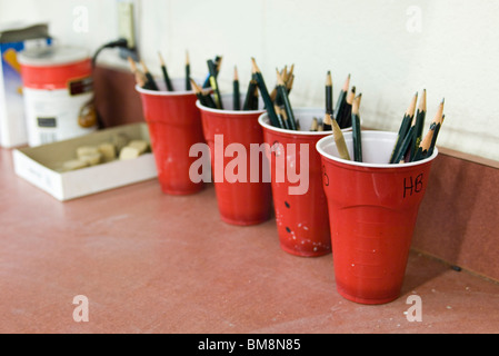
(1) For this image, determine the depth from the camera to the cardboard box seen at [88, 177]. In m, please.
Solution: roughly 0.910 meters
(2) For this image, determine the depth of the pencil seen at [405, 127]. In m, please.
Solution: roughly 0.703 meters
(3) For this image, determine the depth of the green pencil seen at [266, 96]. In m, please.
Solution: roughly 0.770 meters
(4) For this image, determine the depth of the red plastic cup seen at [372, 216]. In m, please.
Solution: roughly 0.683 meters
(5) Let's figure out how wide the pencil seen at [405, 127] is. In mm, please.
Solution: roughly 7 millimeters
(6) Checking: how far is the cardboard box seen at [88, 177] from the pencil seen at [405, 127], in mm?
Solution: roughly 359 millimeters
